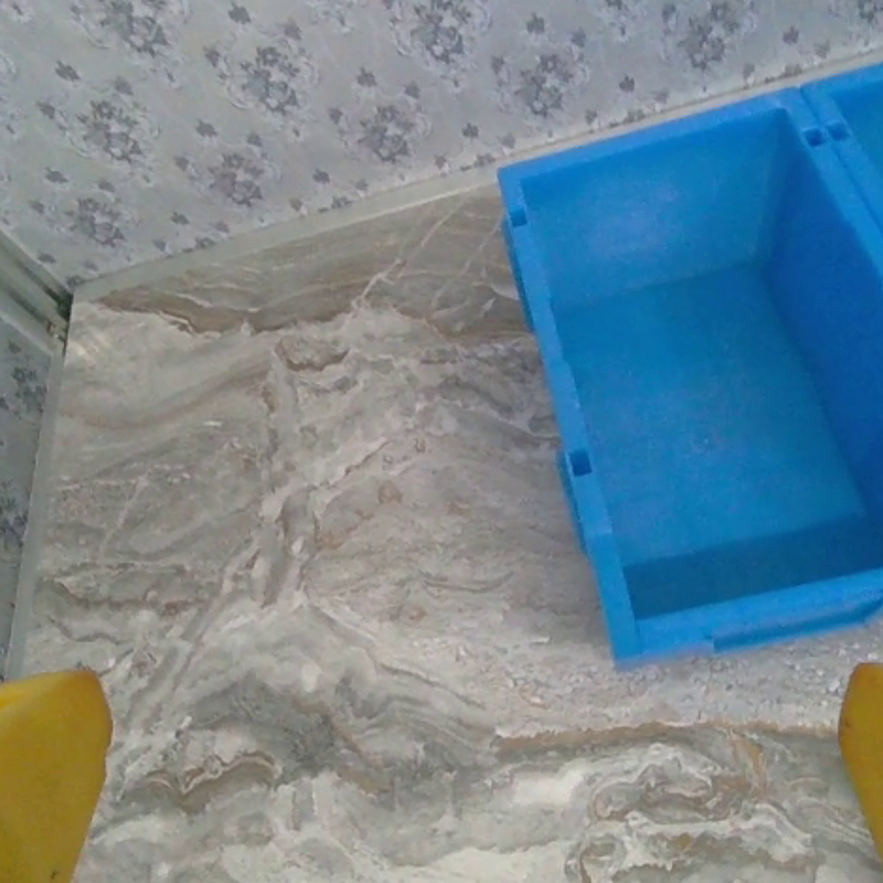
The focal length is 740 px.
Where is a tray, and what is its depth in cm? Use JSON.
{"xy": [573, 413], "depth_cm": 30.3}
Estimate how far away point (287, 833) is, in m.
0.359
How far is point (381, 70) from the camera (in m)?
0.487
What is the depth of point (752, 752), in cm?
33.0
